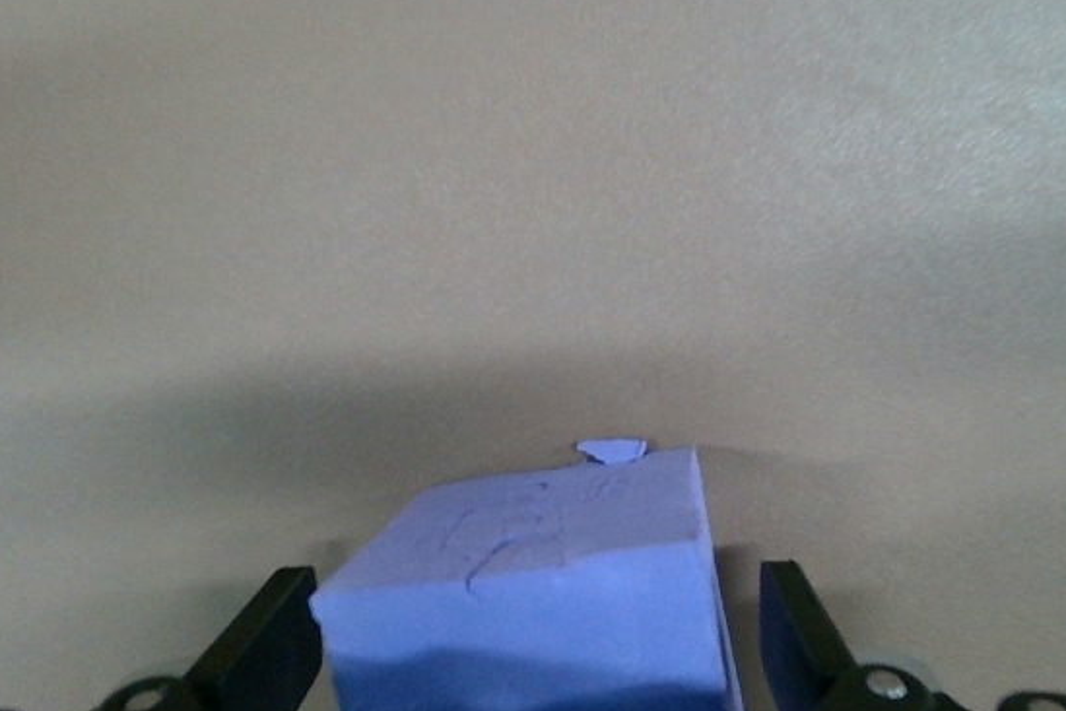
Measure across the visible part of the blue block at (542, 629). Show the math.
True size ≈ 5.7 cm
Edge pixels: (330, 661), (720, 604)
Size in pixels = √((720 - 330)² + (661 - 604)²) = 394 px
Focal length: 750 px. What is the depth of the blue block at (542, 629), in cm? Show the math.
Distance = focal length · true size / size in pixels = 750 · 5.7 / 394 = 10.9 cm
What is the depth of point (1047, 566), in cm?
15.3
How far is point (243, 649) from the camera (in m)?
0.117
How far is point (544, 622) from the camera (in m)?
0.106
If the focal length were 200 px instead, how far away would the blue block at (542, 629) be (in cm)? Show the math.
Distance = focal length · true size / size in pixels = 200 · 5.7 / 394 = 2.9 cm
